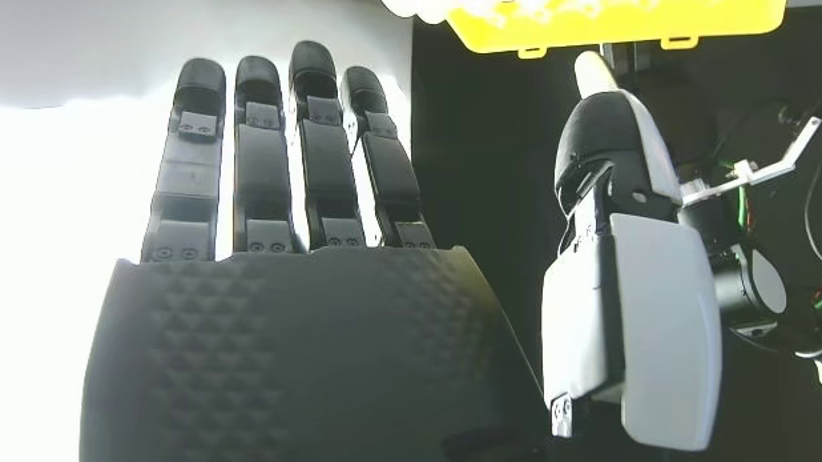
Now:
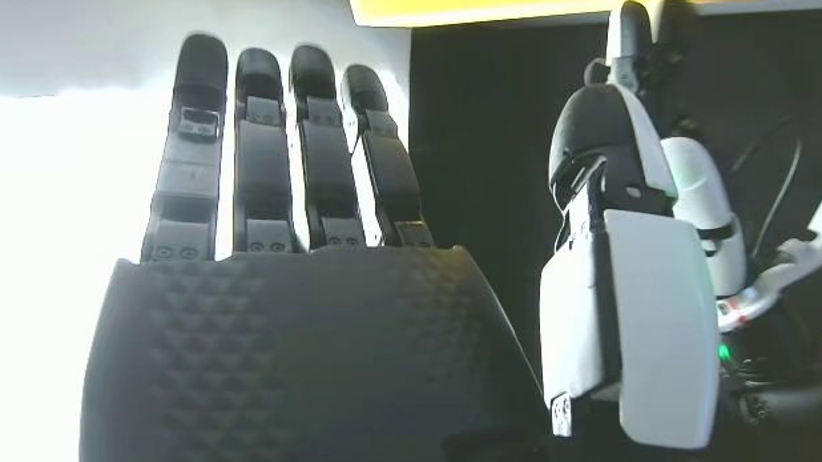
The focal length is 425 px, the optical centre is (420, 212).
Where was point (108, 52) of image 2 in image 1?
[111, 62]
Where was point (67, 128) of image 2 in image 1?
[71, 138]
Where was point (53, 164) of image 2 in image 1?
[58, 174]
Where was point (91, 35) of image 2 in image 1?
[93, 45]
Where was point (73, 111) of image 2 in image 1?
[77, 121]
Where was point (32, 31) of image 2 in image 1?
[35, 42]
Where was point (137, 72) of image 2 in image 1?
[140, 81]
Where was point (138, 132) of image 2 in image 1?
[142, 141]
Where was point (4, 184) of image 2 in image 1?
[10, 195]
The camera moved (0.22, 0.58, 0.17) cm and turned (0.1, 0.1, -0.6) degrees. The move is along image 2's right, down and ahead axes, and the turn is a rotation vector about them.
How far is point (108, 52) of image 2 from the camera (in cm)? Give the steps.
Match in image 1: (111, 62)
Lens distortion: too large to triangulate
Depth by eye ≈ 34.8 cm
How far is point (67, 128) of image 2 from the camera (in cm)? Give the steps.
Match in image 1: (71, 138)
Lens distortion: too large to triangulate
Depth by eye ≈ 33.2 cm
